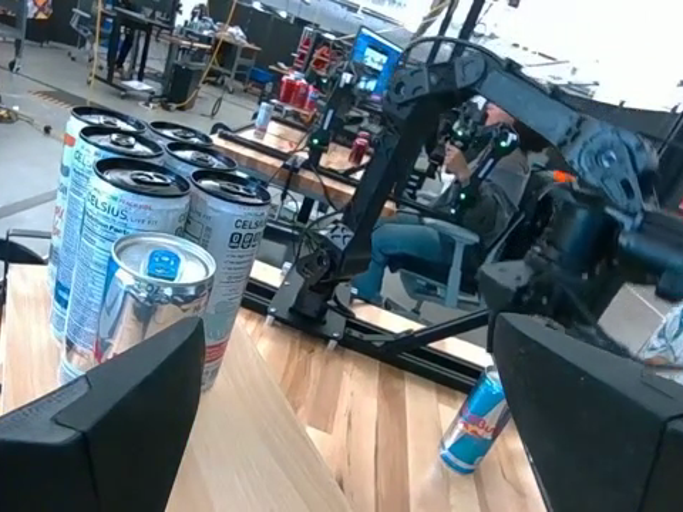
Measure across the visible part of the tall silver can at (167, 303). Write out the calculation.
Real size ~ 4.9 cm
Opposite edges: (104, 293), (203, 310)
Size in pixels = sqrt((203 - 104)**2 + (310 - 293)**2) = 100 px
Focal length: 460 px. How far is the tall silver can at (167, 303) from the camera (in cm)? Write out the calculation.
Depth = focal length * real size / size in pixels = 460 * 4.9 / 100 = 22.5 cm
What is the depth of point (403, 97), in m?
0.590
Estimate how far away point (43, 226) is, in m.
2.553
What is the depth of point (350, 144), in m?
2.074
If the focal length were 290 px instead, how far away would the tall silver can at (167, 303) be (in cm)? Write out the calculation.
Depth = focal length * real size / size in pixels = 290 * 4.9 / 100 = 14.2 cm
